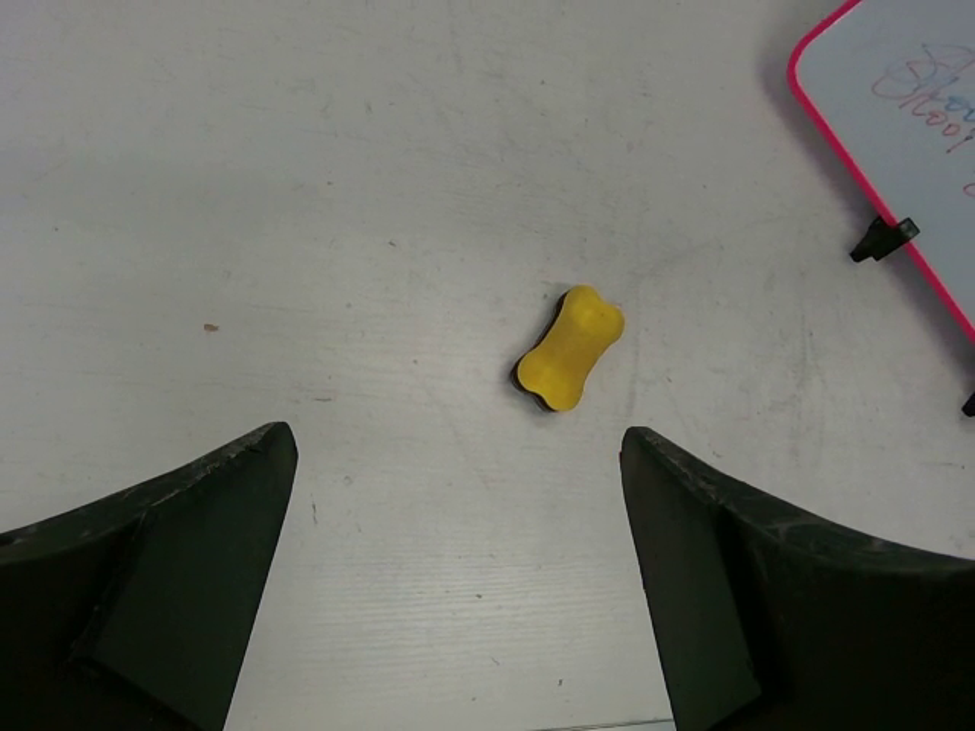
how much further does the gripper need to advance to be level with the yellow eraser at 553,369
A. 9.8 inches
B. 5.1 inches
B

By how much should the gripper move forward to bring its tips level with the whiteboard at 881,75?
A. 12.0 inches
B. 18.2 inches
A

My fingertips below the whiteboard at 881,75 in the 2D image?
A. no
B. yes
B

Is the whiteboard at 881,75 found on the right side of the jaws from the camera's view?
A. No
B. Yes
B

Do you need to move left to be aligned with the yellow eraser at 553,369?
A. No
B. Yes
A

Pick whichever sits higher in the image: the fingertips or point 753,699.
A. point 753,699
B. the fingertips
B

